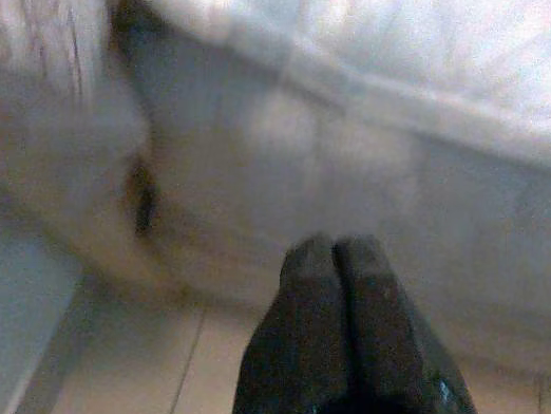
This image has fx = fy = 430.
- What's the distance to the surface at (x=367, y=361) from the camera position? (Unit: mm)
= 61
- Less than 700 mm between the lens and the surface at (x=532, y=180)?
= Yes.
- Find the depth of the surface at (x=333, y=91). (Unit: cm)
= 27.6
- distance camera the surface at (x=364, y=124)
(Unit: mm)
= 289
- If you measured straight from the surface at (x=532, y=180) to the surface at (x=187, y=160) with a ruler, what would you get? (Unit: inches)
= 10.5
